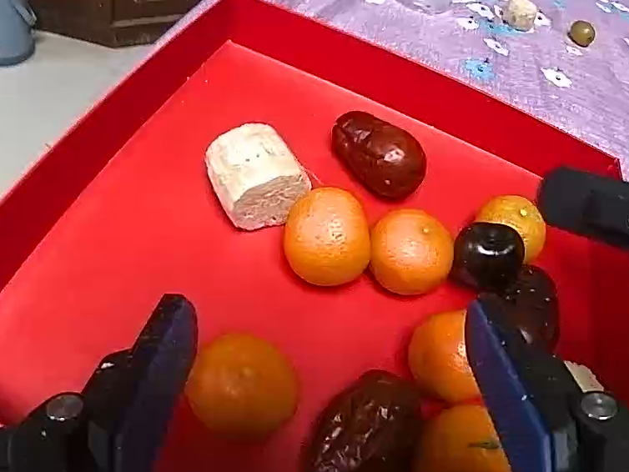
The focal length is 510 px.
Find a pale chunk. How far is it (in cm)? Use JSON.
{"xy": [257, 176], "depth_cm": 18.3}
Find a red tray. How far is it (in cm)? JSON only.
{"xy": [113, 222], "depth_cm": 18.5}
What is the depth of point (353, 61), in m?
0.269
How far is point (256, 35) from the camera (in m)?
0.276
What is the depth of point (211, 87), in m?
0.254
